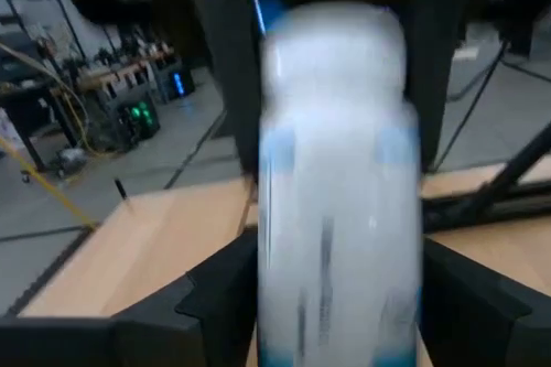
jaw tip to the white cap at <333, 42> distance:
6.0cm
gripper-frame vertical shift to the white-capped bottle at <338, 175>:
up 3.4cm
